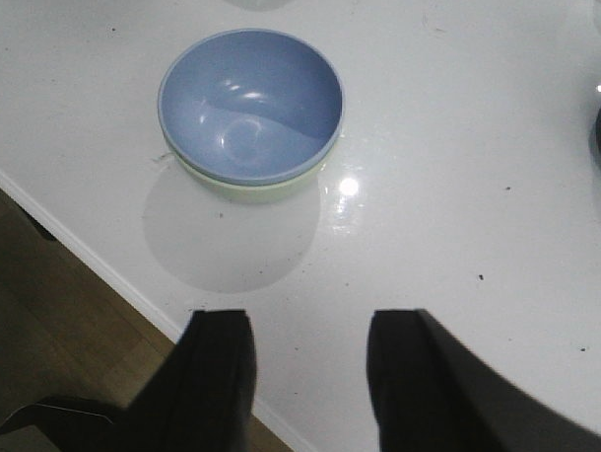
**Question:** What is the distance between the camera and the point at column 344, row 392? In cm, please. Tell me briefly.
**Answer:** Looks like 33.2 cm.

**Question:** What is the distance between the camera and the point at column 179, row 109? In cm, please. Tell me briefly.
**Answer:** Looks like 36.9 cm.

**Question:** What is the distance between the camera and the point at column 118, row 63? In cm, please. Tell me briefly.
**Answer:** Looks like 45.4 cm.

